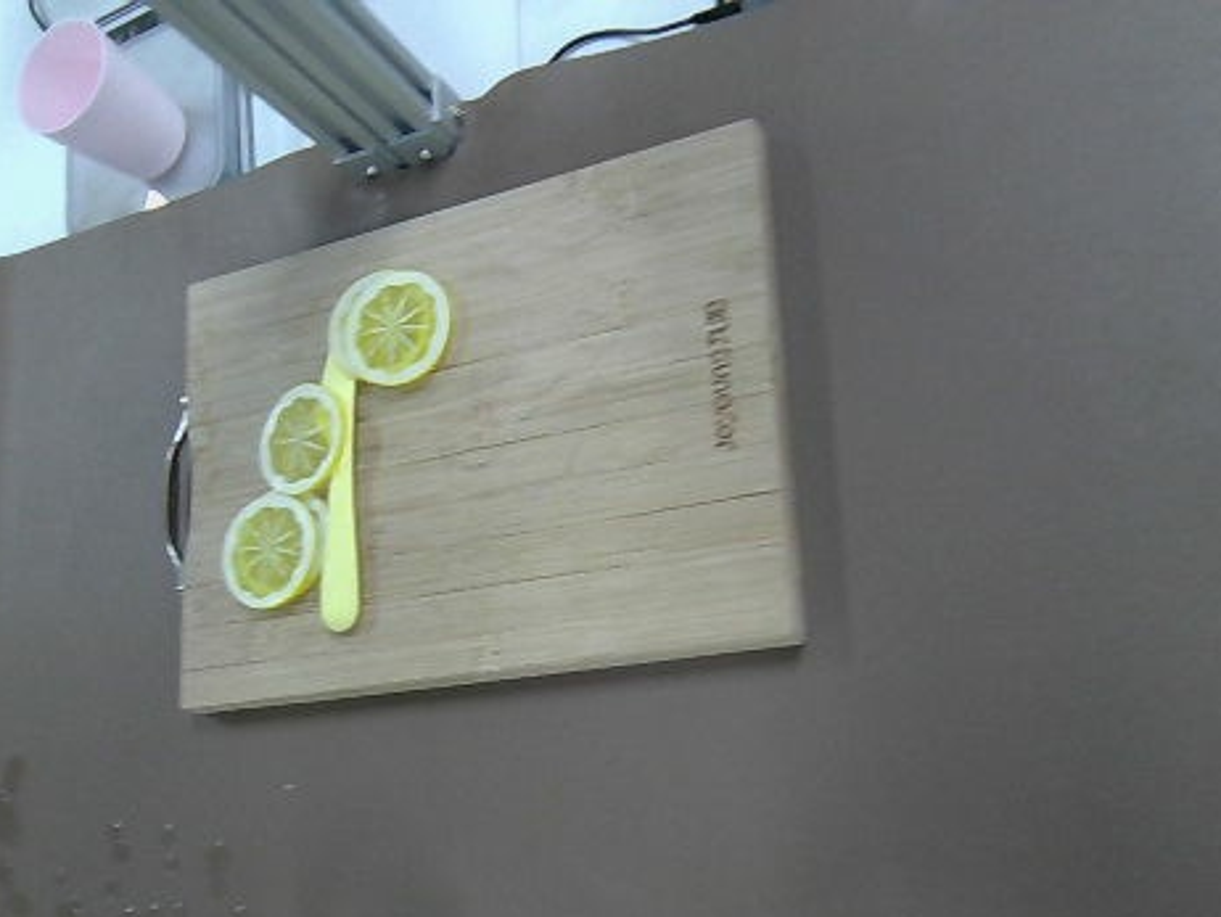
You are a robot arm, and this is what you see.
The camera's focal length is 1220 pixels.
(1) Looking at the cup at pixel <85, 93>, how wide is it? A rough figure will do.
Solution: 7 cm
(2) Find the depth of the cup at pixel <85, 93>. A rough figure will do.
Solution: 74 cm
